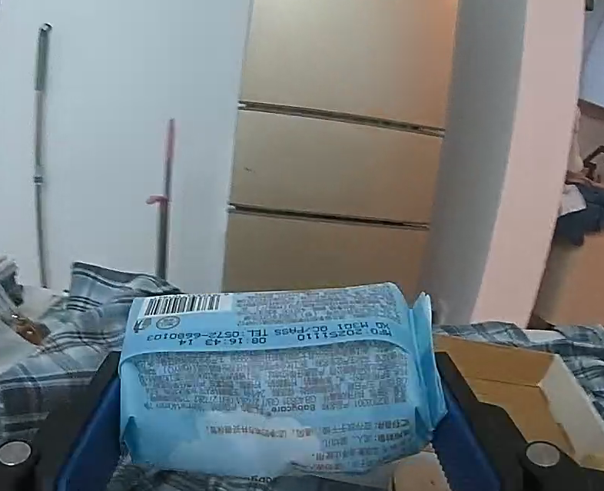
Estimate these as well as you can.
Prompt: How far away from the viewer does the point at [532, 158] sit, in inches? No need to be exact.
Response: Roughly 51 in from the viewpoint.

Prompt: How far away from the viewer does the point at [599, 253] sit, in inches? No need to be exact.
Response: Roughly 55 in from the viewpoint.

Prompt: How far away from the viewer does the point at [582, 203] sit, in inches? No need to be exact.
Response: Roughly 53 in from the viewpoint.

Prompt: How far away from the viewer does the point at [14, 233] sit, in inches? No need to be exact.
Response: Roughly 61 in from the viewpoint.

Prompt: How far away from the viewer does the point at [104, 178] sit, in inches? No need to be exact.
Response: Roughly 61 in from the viewpoint.

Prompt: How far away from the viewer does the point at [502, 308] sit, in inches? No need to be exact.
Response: Roughly 56 in from the viewpoint.

